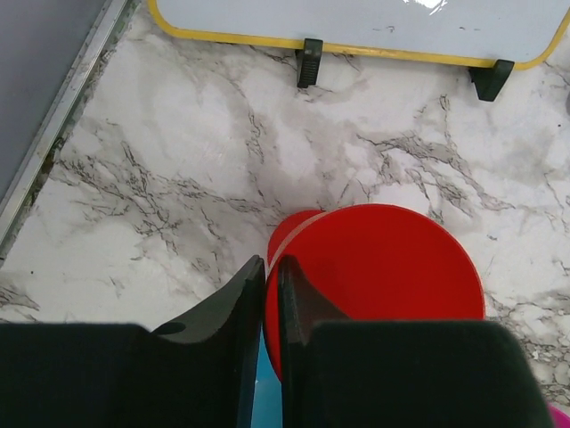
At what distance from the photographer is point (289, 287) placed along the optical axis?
10.5 cm

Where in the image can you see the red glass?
(383, 277)

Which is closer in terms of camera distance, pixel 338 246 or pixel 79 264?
pixel 338 246

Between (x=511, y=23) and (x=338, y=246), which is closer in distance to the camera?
(x=338, y=246)

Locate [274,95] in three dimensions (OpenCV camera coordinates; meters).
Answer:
(-0.011, -0.099, 0.280)

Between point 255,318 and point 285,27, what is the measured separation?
0.206 meters

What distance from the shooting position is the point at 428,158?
0.298 metres

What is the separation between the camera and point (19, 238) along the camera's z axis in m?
0.277

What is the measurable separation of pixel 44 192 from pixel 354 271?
261mm

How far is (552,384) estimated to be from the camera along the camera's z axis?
1.107 feet

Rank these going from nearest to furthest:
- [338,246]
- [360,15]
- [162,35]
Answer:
[338,246] < [360,15] < [162,35]

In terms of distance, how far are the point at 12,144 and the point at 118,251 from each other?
12.2cm

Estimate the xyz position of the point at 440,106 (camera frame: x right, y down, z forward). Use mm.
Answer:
(129, -95, 293)

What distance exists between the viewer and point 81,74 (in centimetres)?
28.1

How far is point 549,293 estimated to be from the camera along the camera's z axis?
1.066 ft

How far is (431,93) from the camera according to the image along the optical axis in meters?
0.291

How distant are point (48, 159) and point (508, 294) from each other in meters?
0.421

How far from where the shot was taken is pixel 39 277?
0.282m
